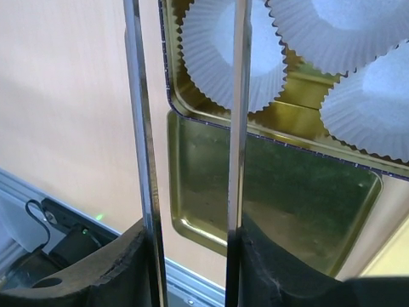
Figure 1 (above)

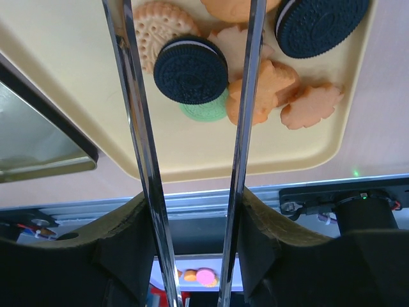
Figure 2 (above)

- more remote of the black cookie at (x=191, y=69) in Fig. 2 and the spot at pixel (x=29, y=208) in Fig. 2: spot at pixel (x=29, y=208) in Fig. 2
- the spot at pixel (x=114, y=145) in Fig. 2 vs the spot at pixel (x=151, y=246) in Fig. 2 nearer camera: spot at pixel (x=151, y=246) in Fig. 2
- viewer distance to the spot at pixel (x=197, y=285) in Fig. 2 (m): 0.681
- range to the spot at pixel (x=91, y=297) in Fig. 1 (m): 0.058
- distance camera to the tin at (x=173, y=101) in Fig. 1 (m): 0.220
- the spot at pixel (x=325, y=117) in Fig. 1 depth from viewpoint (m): 0.197
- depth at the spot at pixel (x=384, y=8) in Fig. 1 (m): 0.159
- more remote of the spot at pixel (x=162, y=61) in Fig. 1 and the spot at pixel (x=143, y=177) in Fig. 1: spot at pixel (x=162, y=61) in Fig. 1
